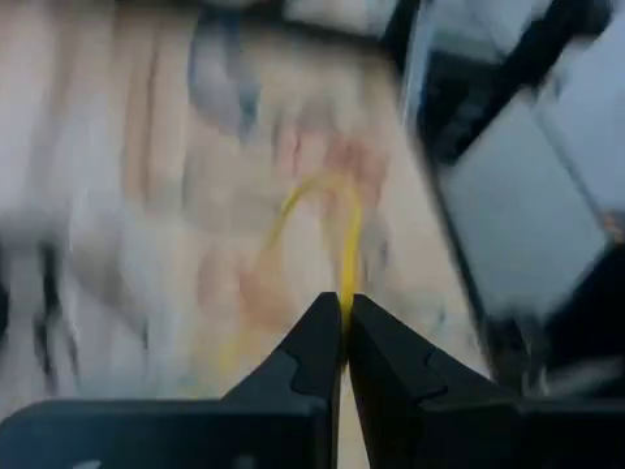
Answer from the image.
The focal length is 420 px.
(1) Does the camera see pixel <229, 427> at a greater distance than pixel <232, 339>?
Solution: No
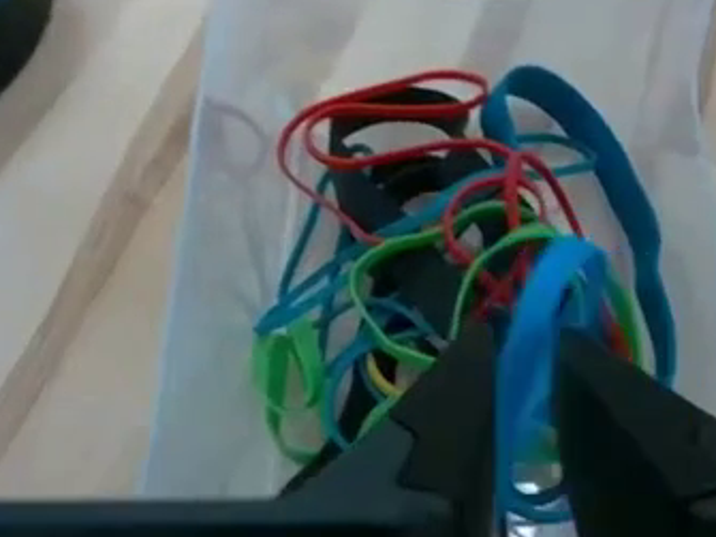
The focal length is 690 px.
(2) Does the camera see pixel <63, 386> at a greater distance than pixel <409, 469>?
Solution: Yes
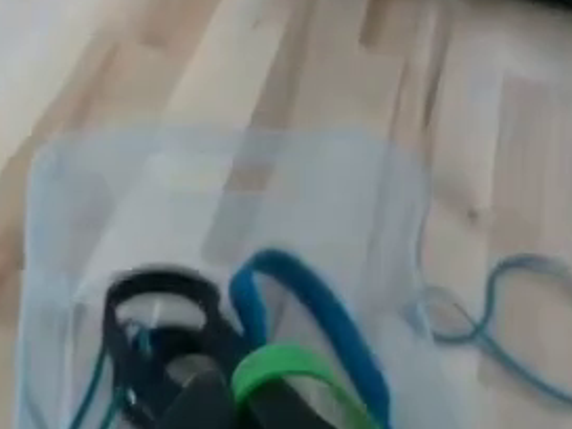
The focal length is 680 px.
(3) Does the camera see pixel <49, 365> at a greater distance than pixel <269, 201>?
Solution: No
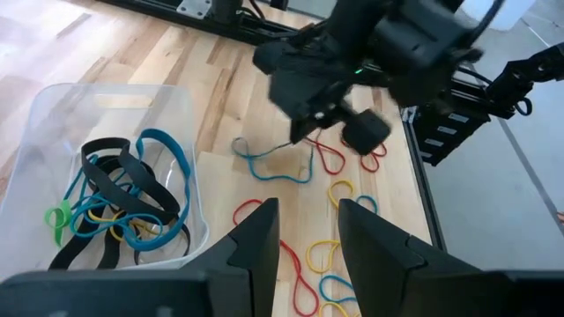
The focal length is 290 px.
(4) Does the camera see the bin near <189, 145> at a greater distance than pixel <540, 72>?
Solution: No
